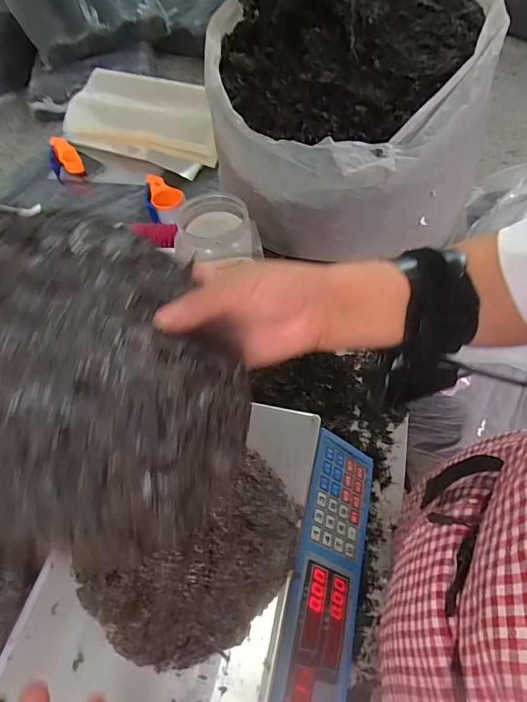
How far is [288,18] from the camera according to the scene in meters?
0.737

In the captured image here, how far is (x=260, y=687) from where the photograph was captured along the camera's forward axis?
0.340 m

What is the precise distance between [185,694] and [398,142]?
0.746m

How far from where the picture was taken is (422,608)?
294 mm

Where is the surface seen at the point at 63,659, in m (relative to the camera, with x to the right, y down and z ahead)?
(-0.165, 0.256, 0.356)

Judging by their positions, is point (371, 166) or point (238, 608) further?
point (371, 166)

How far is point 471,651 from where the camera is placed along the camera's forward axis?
0.700 ft

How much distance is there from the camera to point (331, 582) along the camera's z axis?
1.439 ft

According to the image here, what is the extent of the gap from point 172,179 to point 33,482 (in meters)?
1.147

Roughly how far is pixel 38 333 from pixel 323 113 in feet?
2.348

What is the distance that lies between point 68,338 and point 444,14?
2.704ft

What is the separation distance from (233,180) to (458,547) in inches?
26.80

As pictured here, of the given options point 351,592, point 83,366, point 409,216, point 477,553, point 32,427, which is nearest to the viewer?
point 32,427

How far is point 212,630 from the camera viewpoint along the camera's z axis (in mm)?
354

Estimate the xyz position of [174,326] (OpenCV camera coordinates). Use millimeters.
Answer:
(-54, -15, 260)

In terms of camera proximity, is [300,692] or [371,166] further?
[371,166]

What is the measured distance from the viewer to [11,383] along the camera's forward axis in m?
0.191

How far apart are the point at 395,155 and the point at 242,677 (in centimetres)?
67.6

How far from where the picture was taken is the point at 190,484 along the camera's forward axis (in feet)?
0.728

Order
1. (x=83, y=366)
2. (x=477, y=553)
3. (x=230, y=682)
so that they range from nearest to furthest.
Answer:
(x=83, y=366)
(x=477, y=553)
(x=230, y=682)

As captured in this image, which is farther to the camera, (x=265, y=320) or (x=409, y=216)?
(x=409, y=216)

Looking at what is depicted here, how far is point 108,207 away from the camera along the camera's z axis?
1.183 meters

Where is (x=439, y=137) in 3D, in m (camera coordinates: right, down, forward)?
(0.268, -0.325, 0.656)
